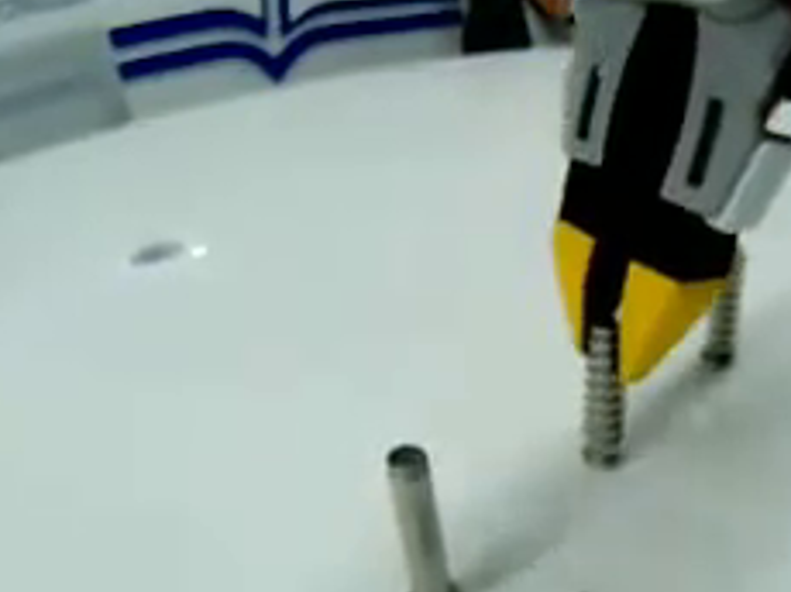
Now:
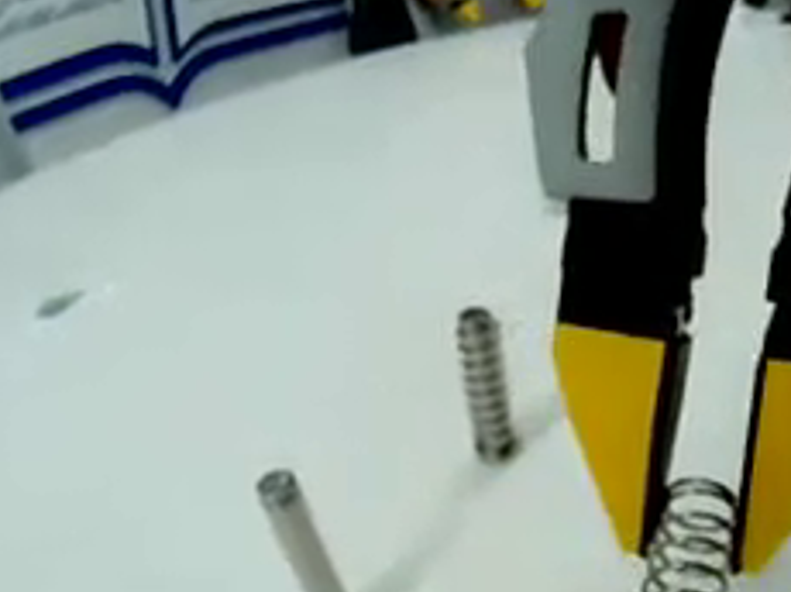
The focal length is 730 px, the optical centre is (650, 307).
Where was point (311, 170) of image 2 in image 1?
[424, 160]
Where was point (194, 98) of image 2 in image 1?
[300, 73]
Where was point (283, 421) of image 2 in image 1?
[389, 401]
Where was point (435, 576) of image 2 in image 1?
[533, 567]
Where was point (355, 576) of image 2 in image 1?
[457, 557]
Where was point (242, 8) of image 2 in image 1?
out of view
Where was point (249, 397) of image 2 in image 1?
[355, 371]
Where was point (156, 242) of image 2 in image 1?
[263, 208]
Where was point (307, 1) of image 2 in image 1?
out of view
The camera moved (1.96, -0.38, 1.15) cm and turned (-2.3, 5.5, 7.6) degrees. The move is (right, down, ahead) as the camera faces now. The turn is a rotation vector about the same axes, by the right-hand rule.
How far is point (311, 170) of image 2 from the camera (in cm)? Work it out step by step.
In image 1: (424, 160)
Lens distortion: too large to triangulate
Estimated depth ~ 59.1 cm
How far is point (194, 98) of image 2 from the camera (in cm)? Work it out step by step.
In image 1: (300, 73)
Lens distortion: too large to triangulate
Estimated depth ~ 193.9 cm
